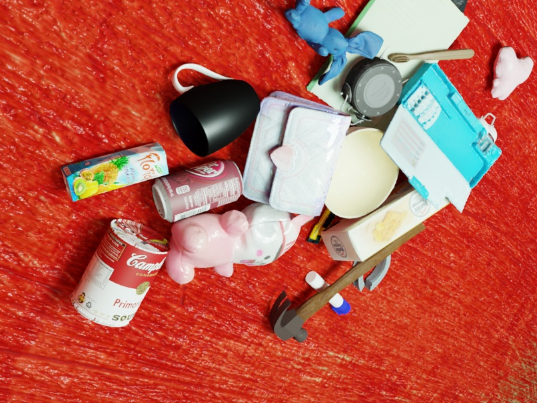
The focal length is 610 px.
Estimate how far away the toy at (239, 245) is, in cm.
90.9
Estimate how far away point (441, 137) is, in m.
0.996
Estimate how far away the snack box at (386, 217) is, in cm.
105.0
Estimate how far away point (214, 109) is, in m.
0.768
